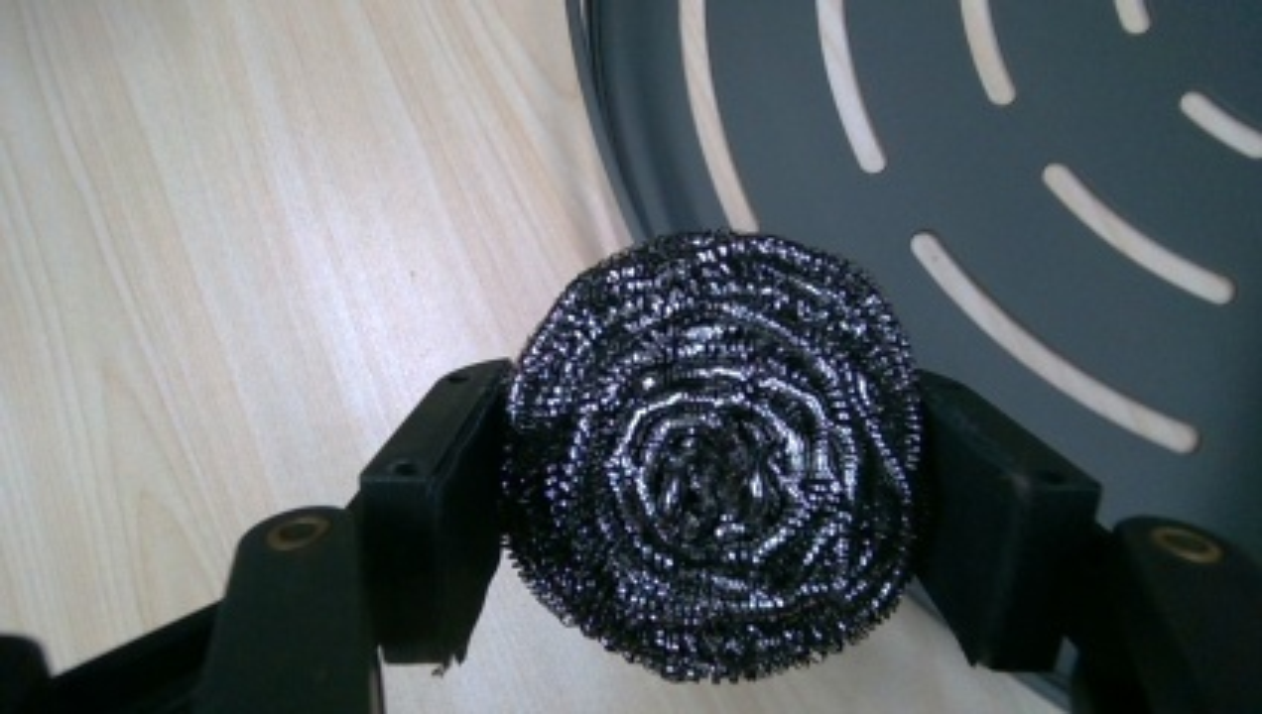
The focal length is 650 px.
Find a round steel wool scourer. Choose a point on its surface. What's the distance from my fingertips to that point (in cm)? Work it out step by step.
Where the fingertips would meet: pixel (681, 394), depth ≈ 11.2 cm
Round steel wool scourer: pixel (712, 507), depth ≈ 6.7 cm
Ahead = object depth - fingertip depth = 6.7 - 11.2 = -4.5 cm
Right of the fingertips ≈ 0.0 cm
Down from the fingertips ≈ 0.9 cm
Total distance = sqrt(ahead^2 + right^2 + down^2) = sqrt((-4.5)^2 + 0.0^2 + 0.9^2) = 4.6 cm
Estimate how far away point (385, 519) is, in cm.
6.1
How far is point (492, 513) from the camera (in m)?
0.079
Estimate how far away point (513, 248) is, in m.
0.191
